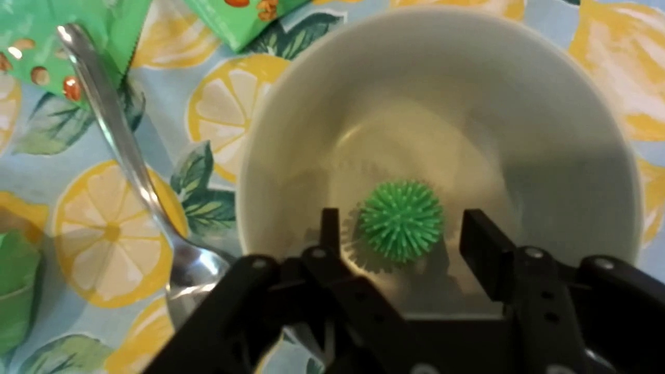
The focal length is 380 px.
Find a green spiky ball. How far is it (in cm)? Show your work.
Location: (400, 211)
Opposite edges: (376, 251), (428, 188)
Size in pixels = sqrt((428 - 376)^2 + (251 - 188)^2) = 82 px
Physical size ≈ 3.9 cm
Depth = focal length * physical size / size in pixels = 380 * 3.9 / 82 = 18.1 cm
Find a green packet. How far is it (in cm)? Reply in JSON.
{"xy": [33, 57], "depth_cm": 21.5}
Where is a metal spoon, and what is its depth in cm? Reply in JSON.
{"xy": [199, 268], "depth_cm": 18.9}
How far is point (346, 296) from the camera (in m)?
0.095
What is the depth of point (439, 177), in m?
0.198
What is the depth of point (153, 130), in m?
0.218
